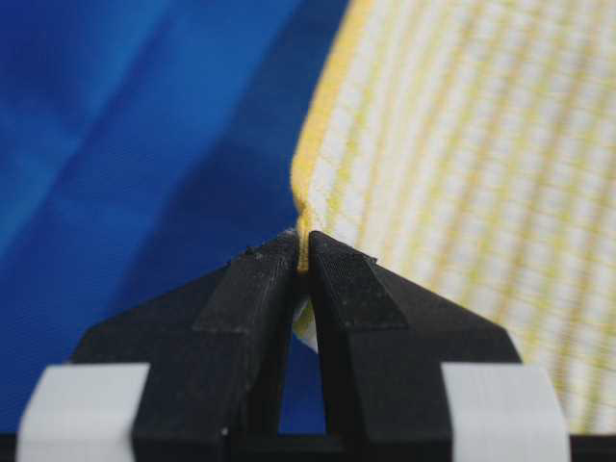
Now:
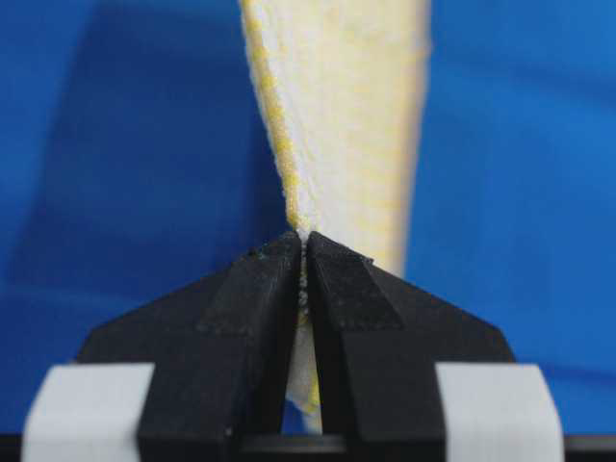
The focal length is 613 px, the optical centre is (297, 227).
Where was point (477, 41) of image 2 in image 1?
out of view
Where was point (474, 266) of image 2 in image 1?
out of view
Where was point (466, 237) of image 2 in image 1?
out of view
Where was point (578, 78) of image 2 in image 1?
out of view
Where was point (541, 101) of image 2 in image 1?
out of view
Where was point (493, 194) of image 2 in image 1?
out of view
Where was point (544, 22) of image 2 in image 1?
out of view
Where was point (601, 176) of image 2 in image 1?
out of view
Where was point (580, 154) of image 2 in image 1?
out of view
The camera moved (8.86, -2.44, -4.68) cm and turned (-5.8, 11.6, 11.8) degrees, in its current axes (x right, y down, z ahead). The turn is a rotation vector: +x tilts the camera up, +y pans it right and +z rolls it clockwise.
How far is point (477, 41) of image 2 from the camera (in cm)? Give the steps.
Same point in image 1: out of view, so can't triangulate
Estimated depth ~ 34.9 cm
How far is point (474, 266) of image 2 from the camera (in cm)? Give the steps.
Same point in image 1: out of view, so can't triangulate
Estimated depth ~ 30.8 cm
